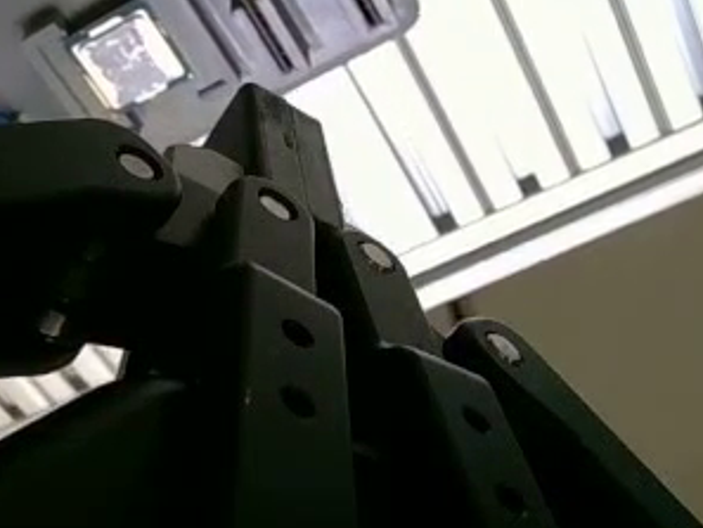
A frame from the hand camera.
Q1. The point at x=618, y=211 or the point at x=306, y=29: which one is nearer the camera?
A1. point at x=306, y=29

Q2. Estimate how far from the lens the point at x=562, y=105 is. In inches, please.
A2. 15.4

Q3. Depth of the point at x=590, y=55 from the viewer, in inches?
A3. 14.9

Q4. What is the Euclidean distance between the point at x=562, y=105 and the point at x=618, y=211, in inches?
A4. 2.3

